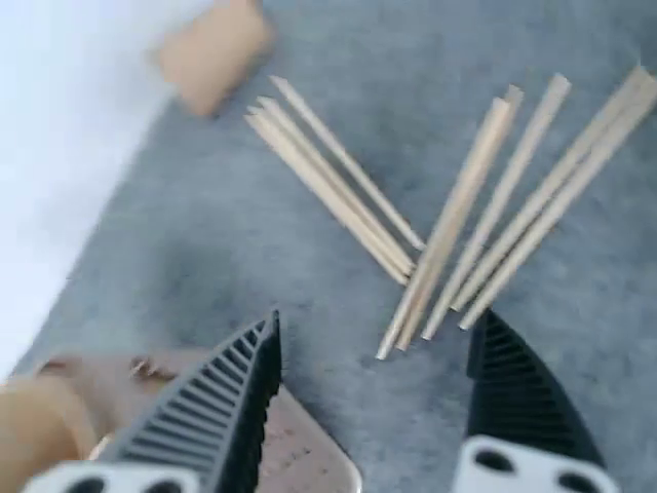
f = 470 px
- How far away does point [534, 188] sit from the point where this was shot? Answer in a sentence.
- By my estimate, point [534, 188] is 0.269 m from the camera.
- is point [588, 277] further away than 0.2 m from cam
- Yes
- From this vantage point, how far off is point [630, 269]? Answer in a sentence.
- Seen from the camera, point [630, 269] lies at a depth of 0.259 m.
- Say how far point [618, 281] is from point [588, 277]. Answer in a sentence.
- The direct distance between point [618, 281] and point [588, 277] works out to 0.016 m.
